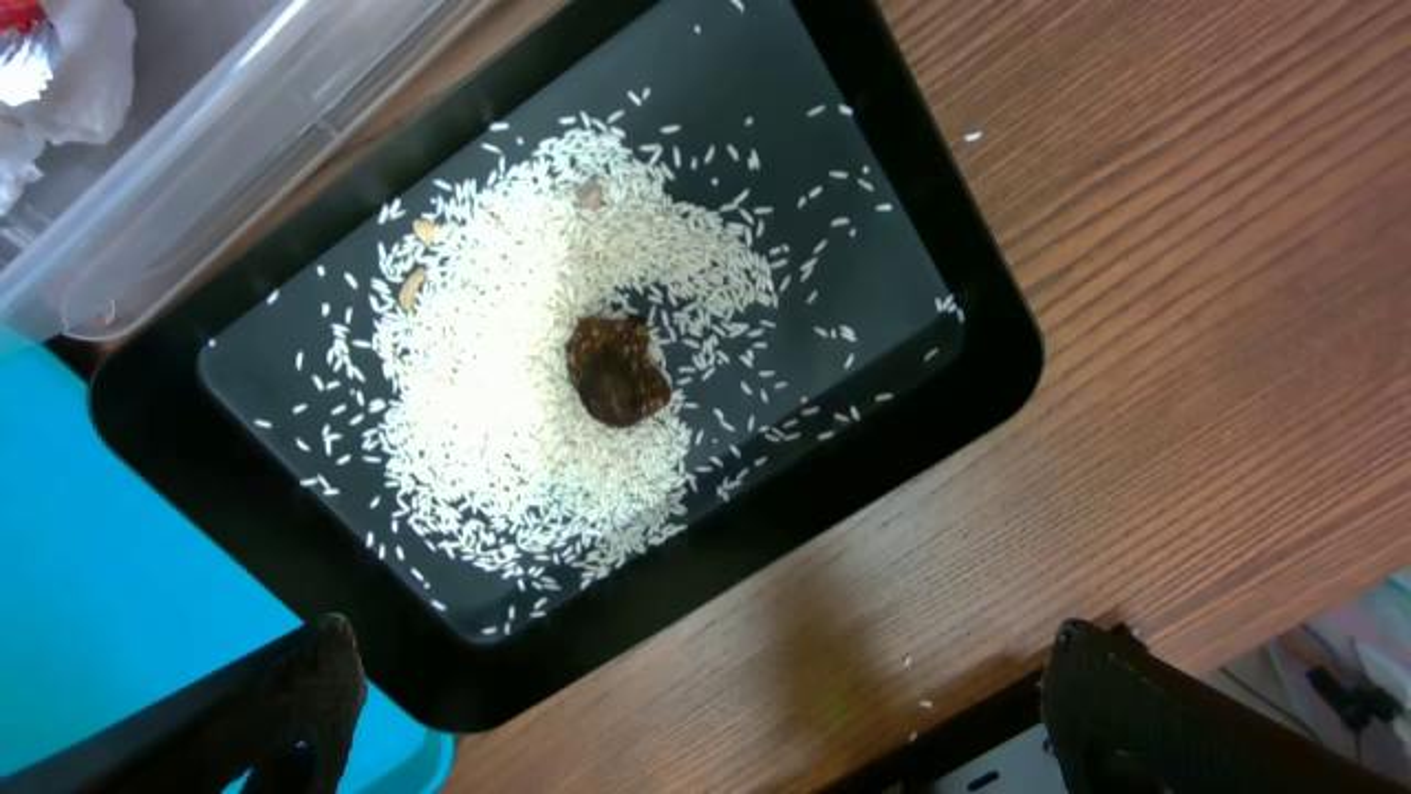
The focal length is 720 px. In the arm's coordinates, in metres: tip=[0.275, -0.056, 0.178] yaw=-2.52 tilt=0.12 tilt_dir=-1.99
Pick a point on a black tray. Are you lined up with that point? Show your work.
Black tray: at (464, 680)
Where the gripper would land: (650, 311)
Gap right in the picture ≈ -0.082 m
Gap up in the picture ≈ -0.153 m
Picture right, in the arm's axes = (cos(yaw), sin(yaw)) = (cos(-2.52), sin(-2.52)) = (-0.813, -0.582)
Picture up, in the arm's axes = (-sin(yaw), cos(yaw)) = (0.582, -0.813)
Move = gap right * picture right + gap up * picture up = -0.082 * (-0.813, -0.582) + (-0.153) * (0.582, -0.813) = (-0.022, 0.172) m
New position = tip + move = (0.275, -0.056) + (-0.022, 0.172) = (0.253, 0.116) m
Length of the move = sqrt((-0.022)^2 + 0.172^2) = 0.173 m
Lined up (within 0.02 m)? 0.173 >= 0.02, so no
